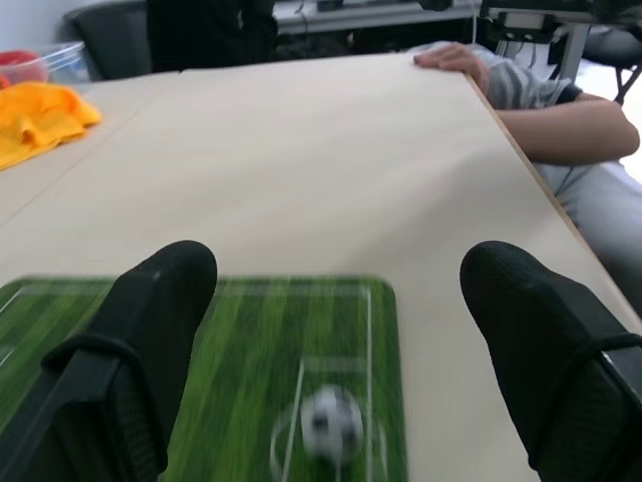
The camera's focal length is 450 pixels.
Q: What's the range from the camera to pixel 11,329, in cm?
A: Approximately 24.7 centimetres.
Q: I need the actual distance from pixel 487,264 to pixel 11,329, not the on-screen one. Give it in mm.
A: Approximately 263 millimetres.
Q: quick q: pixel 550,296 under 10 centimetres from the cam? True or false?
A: True.
